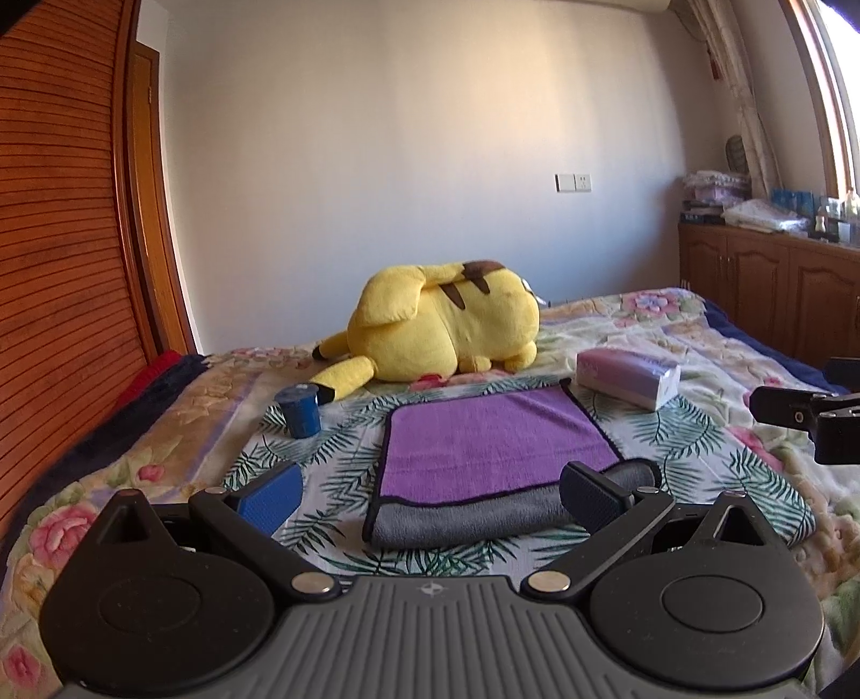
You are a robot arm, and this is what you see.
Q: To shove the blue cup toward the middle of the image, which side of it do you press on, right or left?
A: Left
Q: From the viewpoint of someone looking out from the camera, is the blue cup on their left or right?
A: Left
